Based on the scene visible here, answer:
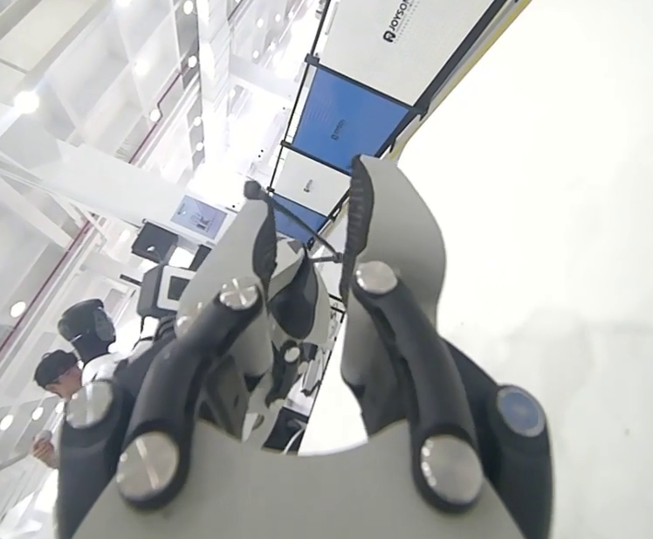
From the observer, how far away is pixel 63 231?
4717mm

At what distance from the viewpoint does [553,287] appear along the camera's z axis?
237 millimetres

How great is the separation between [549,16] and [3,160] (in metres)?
4.236

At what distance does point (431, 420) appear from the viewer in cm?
7.1

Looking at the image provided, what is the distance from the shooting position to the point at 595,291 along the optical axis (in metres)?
0.207

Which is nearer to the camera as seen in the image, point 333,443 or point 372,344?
point 372,344

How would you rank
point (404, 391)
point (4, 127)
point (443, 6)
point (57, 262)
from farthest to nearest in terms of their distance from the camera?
point (57, 262) > point (4, 127) > point (443, 6) > point (404, 391)

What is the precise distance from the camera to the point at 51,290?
475.0 centimetres

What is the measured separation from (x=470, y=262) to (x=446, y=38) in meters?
2.259

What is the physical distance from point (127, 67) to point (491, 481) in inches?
212.80

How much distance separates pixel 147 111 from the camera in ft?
16.127

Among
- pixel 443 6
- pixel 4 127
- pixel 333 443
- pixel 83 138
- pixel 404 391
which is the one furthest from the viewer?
pixel 83 138

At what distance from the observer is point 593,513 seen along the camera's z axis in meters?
0.180

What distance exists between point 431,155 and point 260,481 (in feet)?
1.725

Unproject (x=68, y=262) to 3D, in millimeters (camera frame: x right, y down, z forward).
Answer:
(-3089, -137, 4725)

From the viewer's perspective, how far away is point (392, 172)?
0.115 metres

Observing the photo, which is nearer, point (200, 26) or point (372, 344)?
point (372, 344)

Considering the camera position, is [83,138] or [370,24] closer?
[370,24]

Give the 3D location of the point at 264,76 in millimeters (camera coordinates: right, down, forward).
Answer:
(-969, -2988, 5519)

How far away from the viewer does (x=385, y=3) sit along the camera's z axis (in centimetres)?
193.4

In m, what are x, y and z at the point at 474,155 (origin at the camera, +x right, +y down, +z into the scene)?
(0.158, -0.125, 0.400)

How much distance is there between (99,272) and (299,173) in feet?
10.917

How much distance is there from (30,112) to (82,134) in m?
0.789
